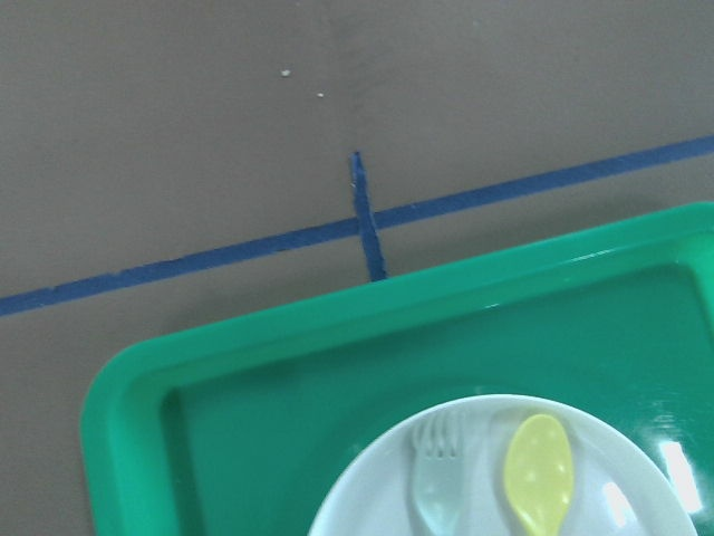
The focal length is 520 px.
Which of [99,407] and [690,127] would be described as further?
[690,127]

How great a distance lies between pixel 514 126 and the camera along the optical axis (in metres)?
0.289

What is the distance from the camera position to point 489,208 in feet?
0.930

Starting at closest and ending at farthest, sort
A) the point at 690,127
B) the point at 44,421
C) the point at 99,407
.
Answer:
the point at 99,407 < the point at 44,421 < the point at 690,127

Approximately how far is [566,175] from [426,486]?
180mm

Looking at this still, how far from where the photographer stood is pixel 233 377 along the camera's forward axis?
267 millimetres

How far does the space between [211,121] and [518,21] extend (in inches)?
7.22

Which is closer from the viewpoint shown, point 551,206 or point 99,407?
point 99,407

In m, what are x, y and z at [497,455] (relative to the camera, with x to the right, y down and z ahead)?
(0.068, 0.090, 0.253)

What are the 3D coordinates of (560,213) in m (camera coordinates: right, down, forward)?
(0.111, -0.031, 0.283)

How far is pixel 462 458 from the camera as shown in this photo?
0.827 ft

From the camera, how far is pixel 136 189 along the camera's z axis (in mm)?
283

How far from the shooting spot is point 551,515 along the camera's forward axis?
24.9 centimetres

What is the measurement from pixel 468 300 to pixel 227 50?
0.193 metres

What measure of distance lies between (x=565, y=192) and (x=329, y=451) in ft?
0.615

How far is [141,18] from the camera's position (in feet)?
0.964

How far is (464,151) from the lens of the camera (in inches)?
11.31

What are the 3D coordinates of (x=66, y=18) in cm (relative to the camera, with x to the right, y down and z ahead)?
(-16.6, -14.4, 29.4)

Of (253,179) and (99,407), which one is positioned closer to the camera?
(99,407)

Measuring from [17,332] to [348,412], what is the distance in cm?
18.1

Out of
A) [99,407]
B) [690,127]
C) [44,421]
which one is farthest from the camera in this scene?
[690,127]

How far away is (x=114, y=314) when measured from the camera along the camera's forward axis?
27.5 cm

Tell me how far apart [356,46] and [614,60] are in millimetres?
147
